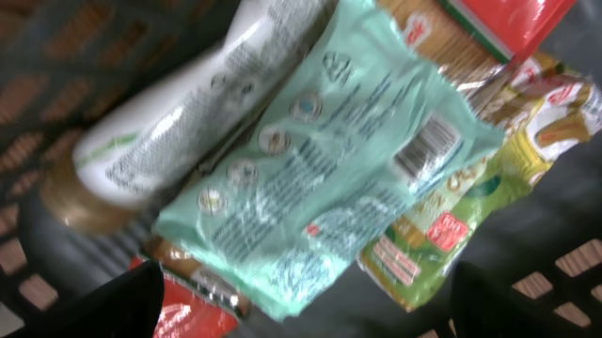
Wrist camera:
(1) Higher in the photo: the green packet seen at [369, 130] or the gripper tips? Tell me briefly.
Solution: In the photo, the green packet seen at [369, 130] appears higher than the gripper tips.
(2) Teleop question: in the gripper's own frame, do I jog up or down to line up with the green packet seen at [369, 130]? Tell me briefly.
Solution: It's up.
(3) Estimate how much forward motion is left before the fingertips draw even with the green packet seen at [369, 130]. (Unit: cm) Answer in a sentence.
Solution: To be level with the green packet seen at [369, 130], the gripper must still advance 4.0 cm.
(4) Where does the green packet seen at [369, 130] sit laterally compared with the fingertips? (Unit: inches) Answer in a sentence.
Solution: The side offset from the fingertips to the green packet seen at [369, 130] works out to 1.0 in to the right.
